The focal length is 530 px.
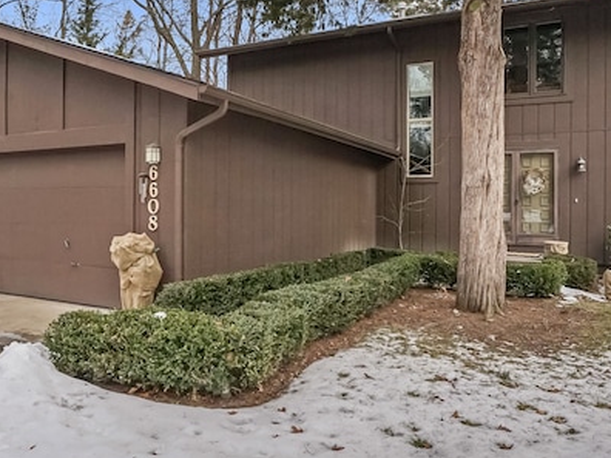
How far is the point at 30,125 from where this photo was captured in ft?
22.8

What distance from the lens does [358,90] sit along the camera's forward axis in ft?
36.0

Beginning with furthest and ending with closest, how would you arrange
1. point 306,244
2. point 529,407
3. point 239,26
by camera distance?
1. point 239,26
2. point 306,244
3. point 529,407

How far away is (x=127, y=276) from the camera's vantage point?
5847 millimetres

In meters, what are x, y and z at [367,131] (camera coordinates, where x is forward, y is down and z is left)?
(10.94, -2.04, -1.29)

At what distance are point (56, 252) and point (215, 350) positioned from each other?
4257mm

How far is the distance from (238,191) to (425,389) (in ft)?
11.8

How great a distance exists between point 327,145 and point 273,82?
12.0 ft

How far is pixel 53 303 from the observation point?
22.7 feet

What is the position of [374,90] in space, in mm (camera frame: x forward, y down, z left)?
(10821, -2893, -1416)

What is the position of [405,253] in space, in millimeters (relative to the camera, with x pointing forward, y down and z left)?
(9371, 412, -1728)

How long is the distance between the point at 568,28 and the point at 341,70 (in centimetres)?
428

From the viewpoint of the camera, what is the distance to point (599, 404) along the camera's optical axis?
3.84m

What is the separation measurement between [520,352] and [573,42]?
6767 millimetres

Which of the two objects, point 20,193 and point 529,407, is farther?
point 20,193

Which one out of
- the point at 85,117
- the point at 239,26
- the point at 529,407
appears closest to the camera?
the point at 529,407

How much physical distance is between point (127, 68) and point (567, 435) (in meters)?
5.20

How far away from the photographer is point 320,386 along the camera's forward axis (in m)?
4.09

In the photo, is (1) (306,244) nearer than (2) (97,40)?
Yes

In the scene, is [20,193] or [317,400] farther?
[20,193]

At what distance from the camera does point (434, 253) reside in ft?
30.3

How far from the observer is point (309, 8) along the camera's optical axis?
26.7ft

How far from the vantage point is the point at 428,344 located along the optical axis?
525cm
